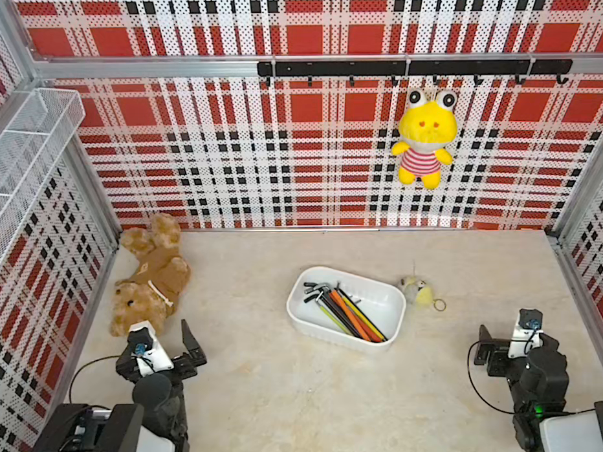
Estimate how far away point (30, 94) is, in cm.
88.3
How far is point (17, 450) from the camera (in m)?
0.89
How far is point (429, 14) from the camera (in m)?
0.86
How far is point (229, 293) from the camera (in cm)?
111.9
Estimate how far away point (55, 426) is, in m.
0.51
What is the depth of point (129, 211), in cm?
124.6
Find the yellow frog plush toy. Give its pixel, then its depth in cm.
(427, 124), 93.0 cm
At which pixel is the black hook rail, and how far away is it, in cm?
(393, 68), 90.5 cm
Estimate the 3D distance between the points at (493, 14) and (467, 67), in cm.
9.5
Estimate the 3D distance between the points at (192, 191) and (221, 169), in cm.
10.7
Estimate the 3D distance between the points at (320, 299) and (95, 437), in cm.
62.3
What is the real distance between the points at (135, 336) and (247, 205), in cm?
58.6
